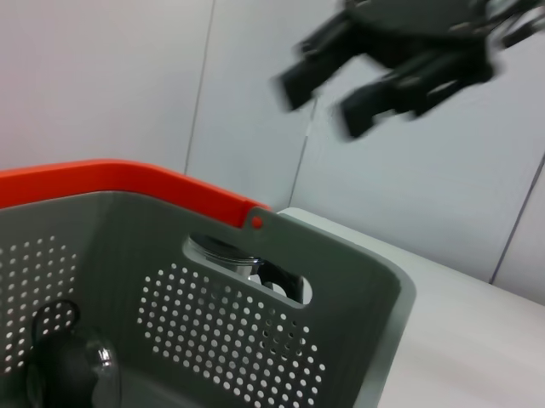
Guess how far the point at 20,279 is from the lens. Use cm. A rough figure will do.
It's roughly 37 cm from the lens.
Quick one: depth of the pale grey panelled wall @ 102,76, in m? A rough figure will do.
Approximately 0.46 m.
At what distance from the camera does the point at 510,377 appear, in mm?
I'd estimate 615 mm.
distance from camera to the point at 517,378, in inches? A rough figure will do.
Roughly 24 in.
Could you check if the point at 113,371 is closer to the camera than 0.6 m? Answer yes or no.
yes
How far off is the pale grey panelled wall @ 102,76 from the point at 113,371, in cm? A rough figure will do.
roughly 25 cm
